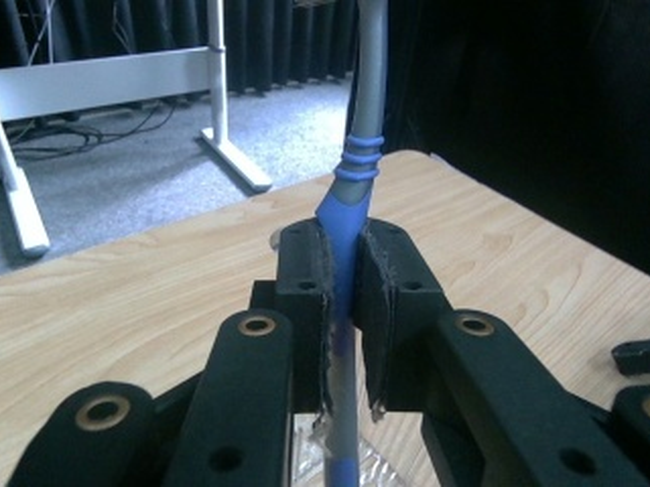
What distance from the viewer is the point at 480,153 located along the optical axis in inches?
53.10

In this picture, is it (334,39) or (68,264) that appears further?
(334,39)

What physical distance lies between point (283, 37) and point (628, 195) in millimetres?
1837

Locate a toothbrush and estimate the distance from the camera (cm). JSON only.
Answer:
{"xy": [352, 193], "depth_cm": 10.2}

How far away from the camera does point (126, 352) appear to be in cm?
29.0

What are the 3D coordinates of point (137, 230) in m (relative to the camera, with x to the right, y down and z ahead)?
(-0.591, -0.041, 1.350)

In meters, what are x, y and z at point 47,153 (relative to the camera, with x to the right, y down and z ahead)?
(-1.089, -0.355, 1.659)

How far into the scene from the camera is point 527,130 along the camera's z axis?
47.89 inches

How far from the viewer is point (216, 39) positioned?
1.512 metres

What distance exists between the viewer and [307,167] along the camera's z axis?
70.25 inches

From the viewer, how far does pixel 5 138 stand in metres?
1.308

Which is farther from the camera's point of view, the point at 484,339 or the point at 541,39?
the point at 541,39

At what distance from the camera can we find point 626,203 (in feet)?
3.551

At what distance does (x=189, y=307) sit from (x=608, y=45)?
44.04 inches

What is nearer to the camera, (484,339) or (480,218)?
(484,339)

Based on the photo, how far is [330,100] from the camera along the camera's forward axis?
2.395 m

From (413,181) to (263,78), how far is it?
6.657 feet

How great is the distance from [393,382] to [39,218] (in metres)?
1.513
